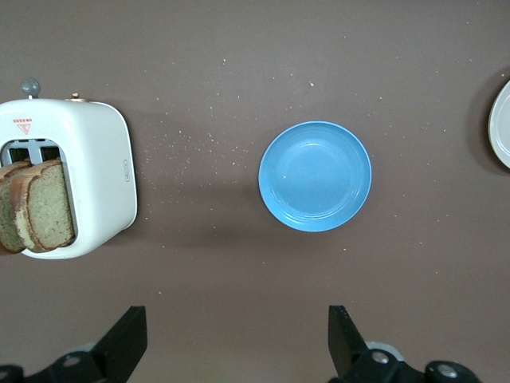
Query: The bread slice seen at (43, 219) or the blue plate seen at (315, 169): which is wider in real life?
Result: the blue plate
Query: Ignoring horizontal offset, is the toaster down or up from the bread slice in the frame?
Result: up
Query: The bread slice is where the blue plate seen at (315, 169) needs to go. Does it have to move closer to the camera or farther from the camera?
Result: closer
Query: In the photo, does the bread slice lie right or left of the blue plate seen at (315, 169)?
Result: left
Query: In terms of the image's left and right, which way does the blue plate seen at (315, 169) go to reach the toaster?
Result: left
